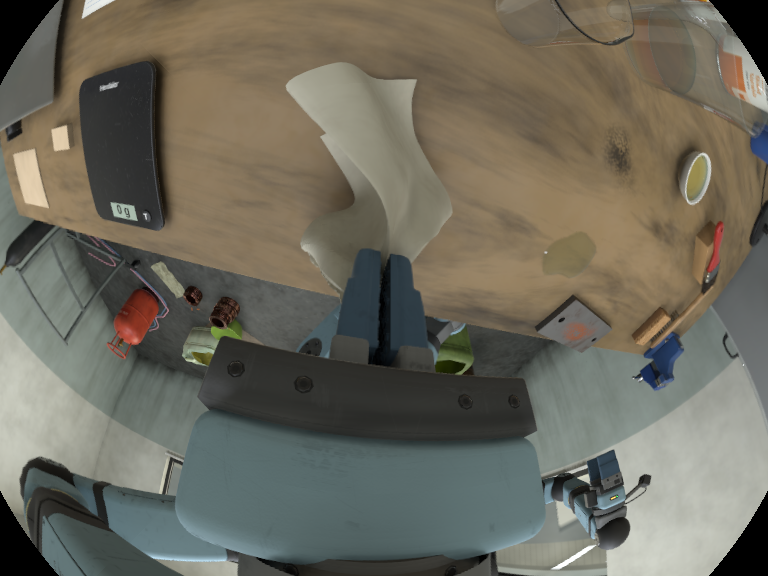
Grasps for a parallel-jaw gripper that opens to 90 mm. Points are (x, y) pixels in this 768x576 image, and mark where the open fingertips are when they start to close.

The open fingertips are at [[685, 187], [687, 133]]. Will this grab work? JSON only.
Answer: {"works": false, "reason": "finger_hits_object"}

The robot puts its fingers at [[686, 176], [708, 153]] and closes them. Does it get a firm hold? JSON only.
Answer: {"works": false, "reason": "finger_hits_object"}

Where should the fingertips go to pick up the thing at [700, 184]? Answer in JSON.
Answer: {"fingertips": [[672, 175], [700, 149]]}

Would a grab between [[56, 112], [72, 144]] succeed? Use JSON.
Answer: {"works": false, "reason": "finger_hits_object"}

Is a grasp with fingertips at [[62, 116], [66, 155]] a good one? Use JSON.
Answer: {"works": true}

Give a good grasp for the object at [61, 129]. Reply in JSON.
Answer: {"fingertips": [[62, 118], [66, 153]]}

